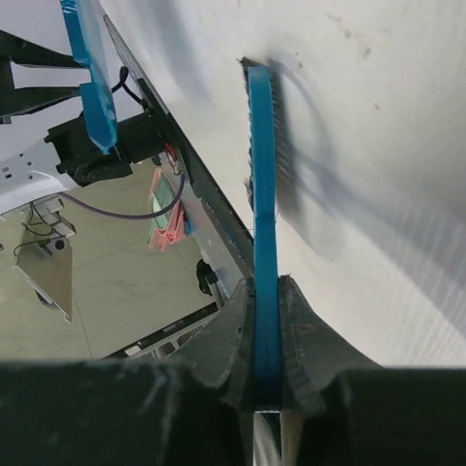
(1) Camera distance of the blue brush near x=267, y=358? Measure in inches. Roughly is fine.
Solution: 4 in.
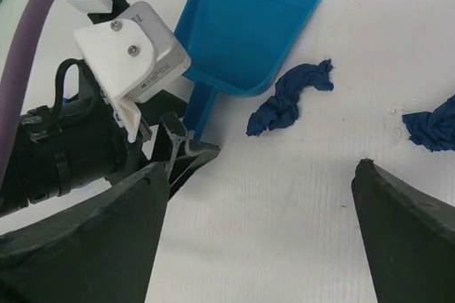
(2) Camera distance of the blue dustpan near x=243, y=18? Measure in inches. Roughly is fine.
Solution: 14 in.
